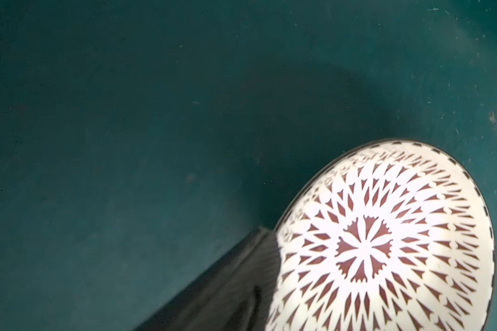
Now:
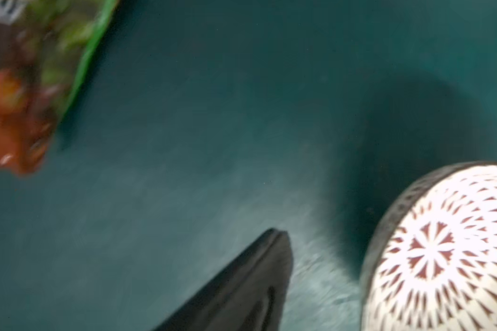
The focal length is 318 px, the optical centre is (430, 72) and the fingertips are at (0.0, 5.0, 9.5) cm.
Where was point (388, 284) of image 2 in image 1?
[316, 296]
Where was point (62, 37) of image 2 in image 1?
out of view
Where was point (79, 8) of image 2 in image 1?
out of view
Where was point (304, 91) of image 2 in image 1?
[176, 120]
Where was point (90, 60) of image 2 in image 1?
out of view
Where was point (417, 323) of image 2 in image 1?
[360, 327]
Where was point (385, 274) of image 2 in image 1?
[310, 288]
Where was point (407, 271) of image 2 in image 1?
[340, 277]
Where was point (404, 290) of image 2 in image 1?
[340, 297]
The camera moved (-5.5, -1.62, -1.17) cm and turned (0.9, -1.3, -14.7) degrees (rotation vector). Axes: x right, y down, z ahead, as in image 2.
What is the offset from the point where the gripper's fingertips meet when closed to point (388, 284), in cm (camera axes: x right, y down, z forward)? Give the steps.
Same point in image 1: (316, 296)
Lens distortion: small
With the camera's turn undone = (316, 296) rotated by (-0.9, 1.3, 14.7) degrees = (269, 266)
Shift in x = 269 - 388 = -119 px
Pixels from centre = 269 - 430 = -161 px
Depth = (focal length · move right - pixels from centre · move ahead) / shift = (318 · (-5.5) - (-161) · (-1.17)) / (-119) = (-1749 - 188.37) / (-119) = -1937.37 / (-119) = 16.3 cm
Right of the camera ≈ -2.2 cm
Down from the camera ≈ 10.2 cm
From the fingertips = (right, down, depth) - fingertips = (-2.2, 10.2, 16.3) - (0.0, 5.0, 9.5) = (-2.2, 5.2, 6.8) cm
Between the fingers? no
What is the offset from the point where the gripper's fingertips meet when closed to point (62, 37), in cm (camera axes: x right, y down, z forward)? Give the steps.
Same point in image 1: out of view, so can't triangulate
Depth ≈ 11.2 cm
Right of the camera = (x - centre x) · depth / focal length = (62 - 430) · 11.2 / 318 = -13.0 cm
Down from the camera = (y - centre y) · depth / focal length = (37 - 72) · 11.2 / 318 = -1.2 cm
From the fingertips = (right, down, depth) - fingertips = (-13.0, -1.2, 11.2) - (0.0, 5.0, 9.5) = (-13.0, -6.2, 1.7) cm
Between the fingers? no
